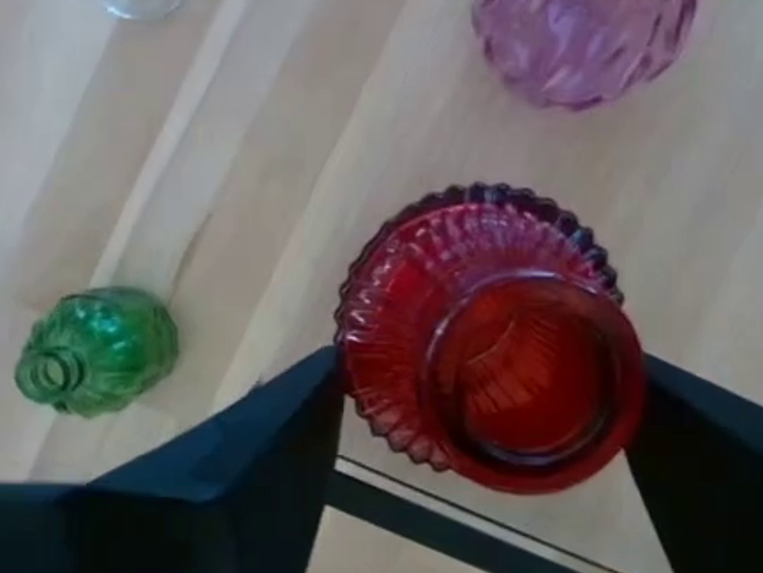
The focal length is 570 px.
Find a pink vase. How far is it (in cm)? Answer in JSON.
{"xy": [584, 9], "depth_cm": 14.6}
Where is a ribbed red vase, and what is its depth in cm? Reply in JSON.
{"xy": [485, 337], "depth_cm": 9.1}
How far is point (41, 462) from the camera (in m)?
0.339
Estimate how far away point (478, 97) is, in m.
0.339
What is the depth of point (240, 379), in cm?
34.2
